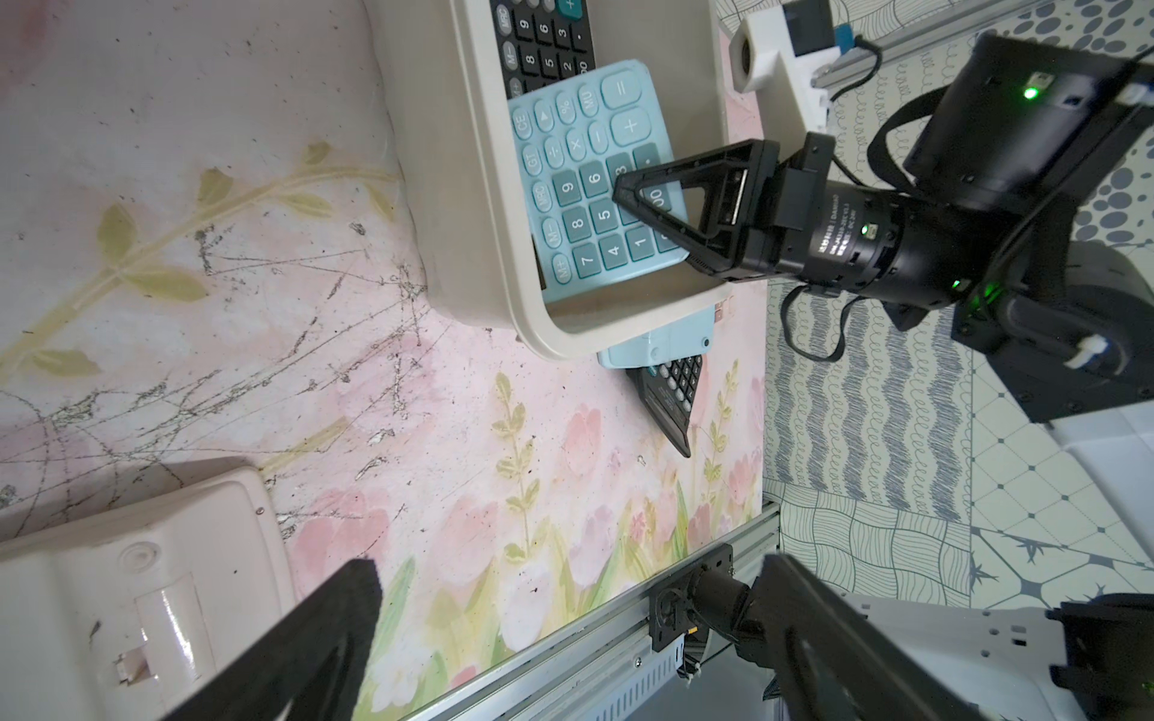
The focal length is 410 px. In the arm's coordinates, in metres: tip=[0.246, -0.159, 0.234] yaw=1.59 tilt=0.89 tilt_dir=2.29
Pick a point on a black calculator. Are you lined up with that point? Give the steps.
Black calculator: at (543, 28)
Spot straight below the gripper: (331, 454)
Offset right in the image ≈ 0.112 m
Offset up in the image ≈ 0.282 m
Image right, in the arm's axes = (cos(yaw), sin(yaw)) = (cos(1.59), sin(1.59)) = (-0.019, 1.000)
Image up, in the arm's axes = (-sin(yaw), cos(yaw)) = (-1.000, -0.019)
Move = offset right × image right + offset up × image up = 0.112 × (-0.019, 1.000) + 0.282 × (-1.000, -0.019) = (-0.284, 0.107) m
New position = tip + move = (0.246, -0.159) + (-0.284, 0.107) = (-0.038, -0.052) m
Length of the move = √((-0.284)² + 0.107²) = 0.303 m
Lined up (within 0.02 m)? 0.303 ≥ 0.02, so no
